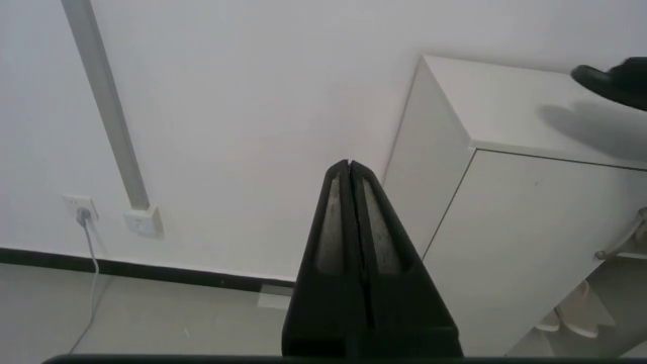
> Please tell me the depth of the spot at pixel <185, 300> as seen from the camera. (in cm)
roughly 90.4 cm
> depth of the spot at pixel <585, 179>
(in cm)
roughly 32.7 cm
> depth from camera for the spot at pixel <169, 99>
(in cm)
roughly 58.5 cm
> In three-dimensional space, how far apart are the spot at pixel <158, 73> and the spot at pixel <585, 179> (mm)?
roughly 616 mm
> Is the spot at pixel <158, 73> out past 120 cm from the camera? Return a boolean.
false
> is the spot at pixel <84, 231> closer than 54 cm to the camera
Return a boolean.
false
